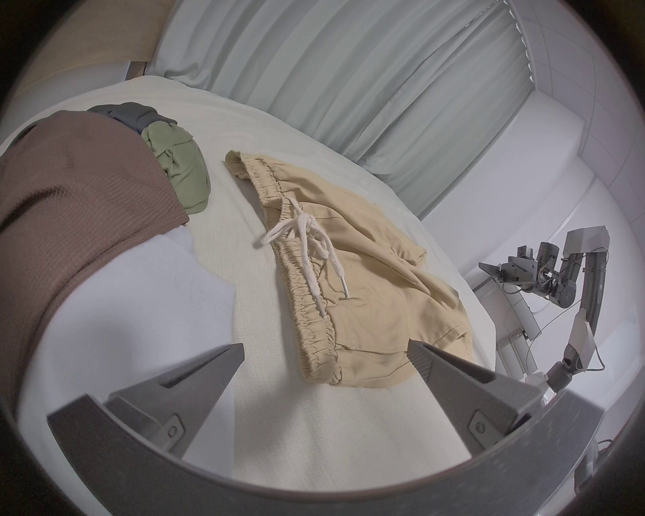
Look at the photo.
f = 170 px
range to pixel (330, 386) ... 11.0 centimetres
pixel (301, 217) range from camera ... 16.9 centimetres
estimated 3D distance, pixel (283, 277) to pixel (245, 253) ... 4.1 centimetres
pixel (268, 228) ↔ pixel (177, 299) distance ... 12.3 centimetres
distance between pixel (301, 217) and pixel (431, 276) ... 26.6 centimetres
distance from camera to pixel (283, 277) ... 15.4 centimetres
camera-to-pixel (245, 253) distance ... 15.1 centimetres
